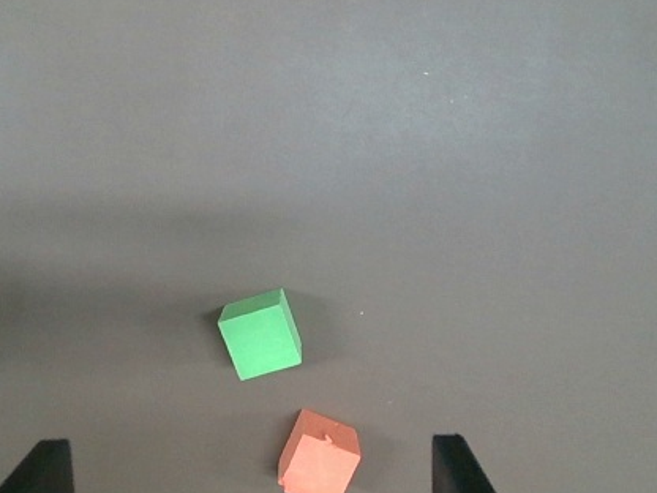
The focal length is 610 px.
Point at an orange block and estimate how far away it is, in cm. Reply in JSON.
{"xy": [319, 457], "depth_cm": 56.9}
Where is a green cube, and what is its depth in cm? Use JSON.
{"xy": [256, 326], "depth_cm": 55.3}
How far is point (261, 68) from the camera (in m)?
0.581
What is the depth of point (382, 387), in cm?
62.2
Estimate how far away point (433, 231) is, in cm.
60.1
